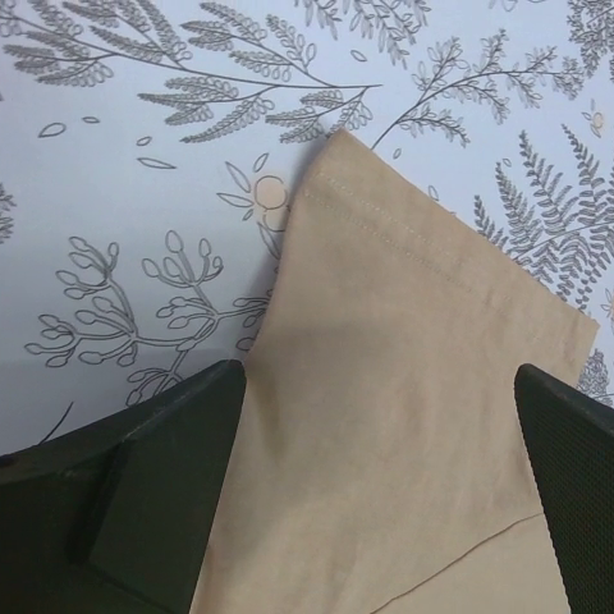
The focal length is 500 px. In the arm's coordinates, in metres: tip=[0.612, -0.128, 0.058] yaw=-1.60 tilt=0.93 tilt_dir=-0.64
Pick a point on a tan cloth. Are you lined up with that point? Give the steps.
Tan cloth: pixel (380, 463)
Spot straight below the gripper: (321, 351)
Error right in the picture ≈ 0.028 m
Error up in the picture ≈ -0.051 m
Picture right, in the arm's axes = (cos(yaw), sin(yaw)) = (cos(-1.60), sin(-1.60)) = (-0.029, -1.000)
Picture up, in the arm's axes = (-sin(yaw), cos(yaw)) = (1.000, -0.029)
Move = error right × picture right + error up × picture up = 0.028 × (-0.029, -1.000) + (-0.051) × (1.000, -0.029) = (-0.052, -0.027) m
New position = tip + move = (0.612, -0.128) + (-0.052, -0.027) = (0.560, -0.155) m
Distance to move = √((-0.052)² + (-0.027)²) = 0.059 m
Lined up (within 0.02 m)? 0.059 ≥ 0.02, so no
